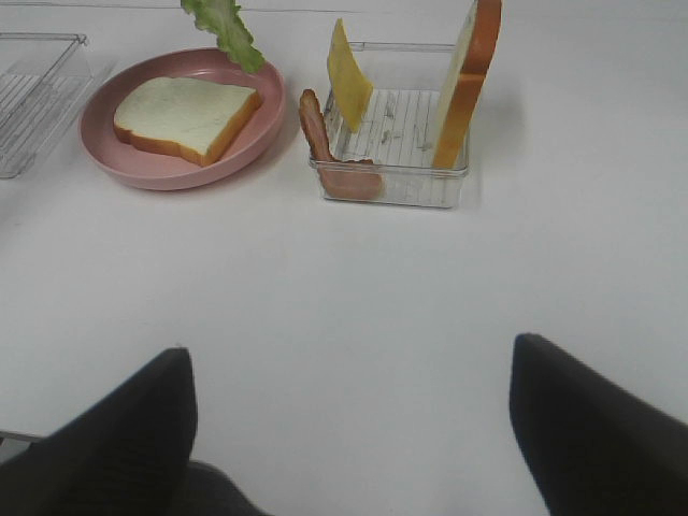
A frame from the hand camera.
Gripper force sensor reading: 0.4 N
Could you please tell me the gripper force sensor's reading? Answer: 0.4 N
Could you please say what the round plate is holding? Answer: A slice of bread
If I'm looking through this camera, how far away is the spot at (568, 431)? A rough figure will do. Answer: 9 centimeters.
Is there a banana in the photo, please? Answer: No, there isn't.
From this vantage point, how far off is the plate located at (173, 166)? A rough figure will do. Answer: 52 centimeters.
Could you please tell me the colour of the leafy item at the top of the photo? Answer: Green
